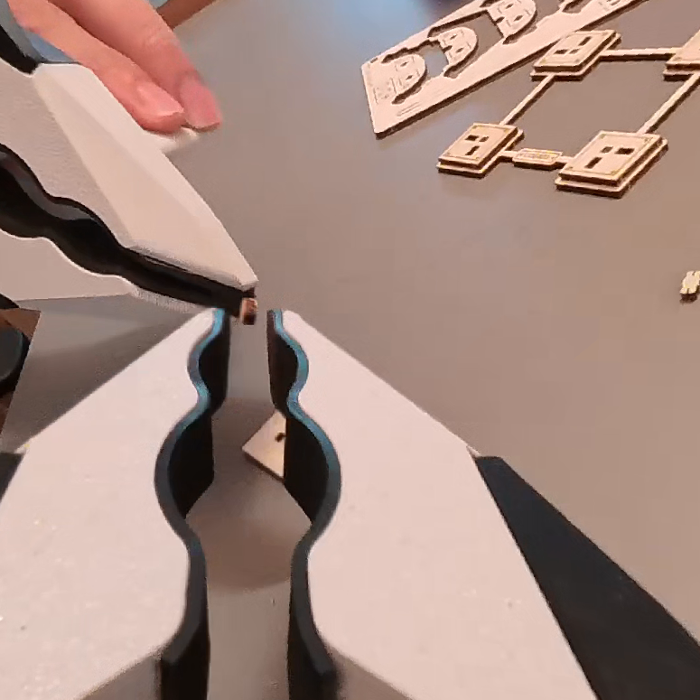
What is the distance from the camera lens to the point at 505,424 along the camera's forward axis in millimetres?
205

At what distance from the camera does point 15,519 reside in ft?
0.258

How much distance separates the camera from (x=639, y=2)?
1.076 ft

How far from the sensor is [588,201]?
255 mm

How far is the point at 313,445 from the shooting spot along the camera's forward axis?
0.323 ft

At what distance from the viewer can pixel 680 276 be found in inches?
8.44

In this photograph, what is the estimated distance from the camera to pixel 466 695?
0.067m

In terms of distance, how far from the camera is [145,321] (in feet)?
1.115

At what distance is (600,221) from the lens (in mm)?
245
